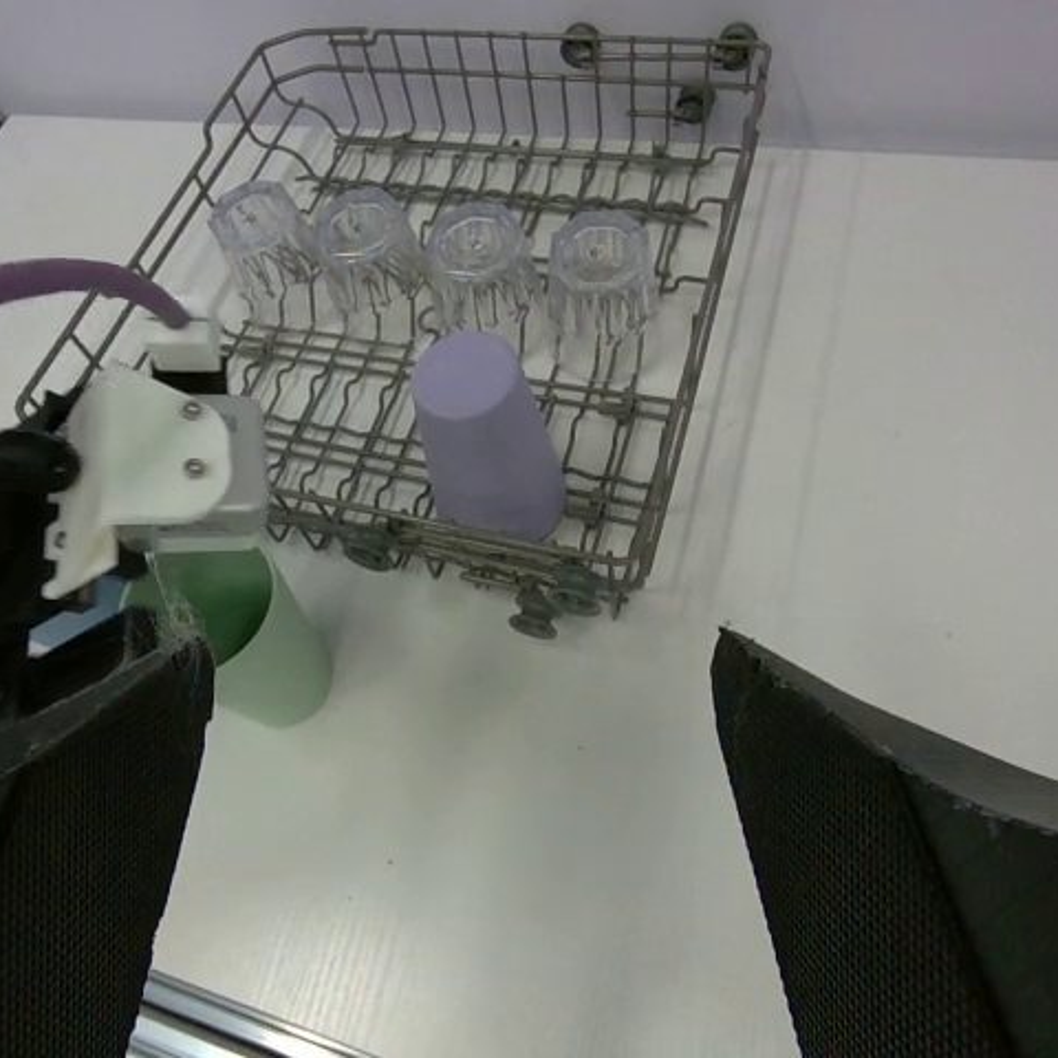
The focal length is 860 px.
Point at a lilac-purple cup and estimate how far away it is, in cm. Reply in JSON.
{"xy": [494, 463], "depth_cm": 48.1}
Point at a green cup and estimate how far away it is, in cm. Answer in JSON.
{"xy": [267, 651], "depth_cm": 43.8}
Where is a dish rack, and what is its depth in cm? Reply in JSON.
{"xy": [552, 126], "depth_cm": 74.3}
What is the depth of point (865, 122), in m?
0.674
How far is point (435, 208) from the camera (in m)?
0.728
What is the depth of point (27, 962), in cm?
8.7
